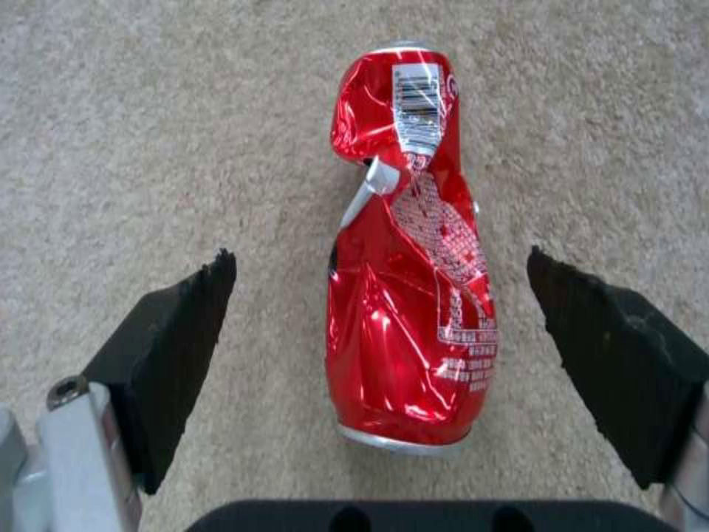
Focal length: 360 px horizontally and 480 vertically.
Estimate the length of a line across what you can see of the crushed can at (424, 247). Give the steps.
Actual span ≈ 5.6 cm
Edge pixels: (333, 247), (481, 247)
Span in pixels = 481 - 333 = 148 px
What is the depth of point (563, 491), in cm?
15.7
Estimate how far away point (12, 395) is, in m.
0.17
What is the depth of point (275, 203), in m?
0.19
